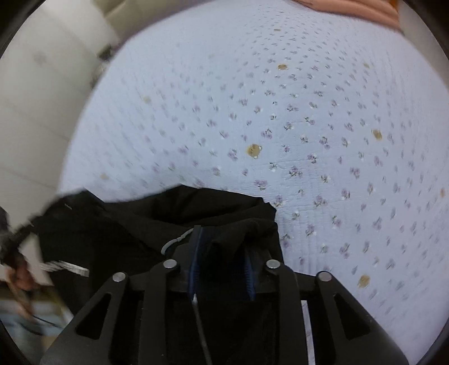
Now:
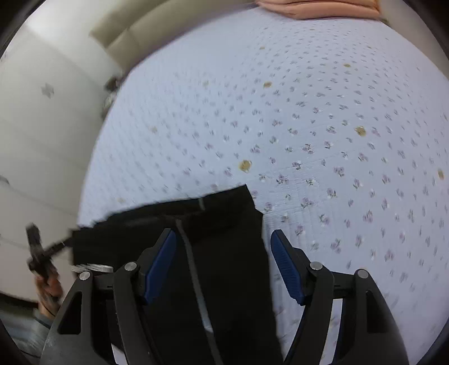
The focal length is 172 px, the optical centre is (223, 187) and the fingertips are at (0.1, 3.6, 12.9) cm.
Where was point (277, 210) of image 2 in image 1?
[288, 205]
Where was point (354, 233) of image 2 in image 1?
[363, 239]
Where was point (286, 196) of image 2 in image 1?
[299, 192]
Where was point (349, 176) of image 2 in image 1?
[364, 179]
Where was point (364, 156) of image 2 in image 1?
[379, 160]
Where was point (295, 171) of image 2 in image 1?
[310, 165]
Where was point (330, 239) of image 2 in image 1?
[340, 242]
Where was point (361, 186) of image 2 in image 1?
[374, 192]
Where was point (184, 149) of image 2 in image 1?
[182, 124]
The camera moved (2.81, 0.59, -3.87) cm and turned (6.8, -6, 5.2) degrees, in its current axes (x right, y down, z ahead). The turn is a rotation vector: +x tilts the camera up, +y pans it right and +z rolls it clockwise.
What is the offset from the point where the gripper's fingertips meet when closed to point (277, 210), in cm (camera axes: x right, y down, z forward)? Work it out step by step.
In image 1: (288, 205)
Lens distortion: small
Without the rotation = (288, 205) rotated by (-6.8, 6, -5.2) degrees = (313, 220)
Parallax in x = 313 - 277 = 36 px
Pixels from centre = 313 - 223 = 90 px
Depth = (focal length × move right - pixels from centre × move ahead) / parallax = (172 × 2.81 - 90 × (-3.87)) / 36 = (483.32 - (-348.3)) / 36 = 831.62 / 36 = 23.1 cm
Right of the camera ≈ 7.5 cm
Down from the camera ≈ 3.2 cm
Offset = (right, down, depth) - fingertips = (7.5, 3.2, 23.1) - (0.1, 3.6, 12.9) = (7.4, -0.4, 10.2) cm
Would the fingertips close on that exact spot? no
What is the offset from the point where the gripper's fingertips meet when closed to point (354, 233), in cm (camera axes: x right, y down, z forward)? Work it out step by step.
In image 1: (363, 239)
Lens distortion: too large to triangulate
Estimated depth ≈ 16.6 cm
Right of the camera ≈ 16.7 cm
Down from the camera ≈ 5.9 cm
Offset = (right, down, depth) - fingertips = (16.7, 5.9, 16.6) - (0.1, 3.6, 12.9) = (16.6, 2.3, 3.7) cm
Would the fingertips close on that exact spot? no
